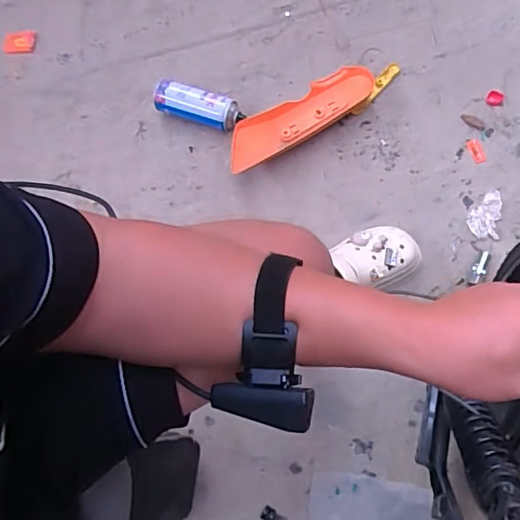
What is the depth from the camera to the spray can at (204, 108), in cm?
101.0
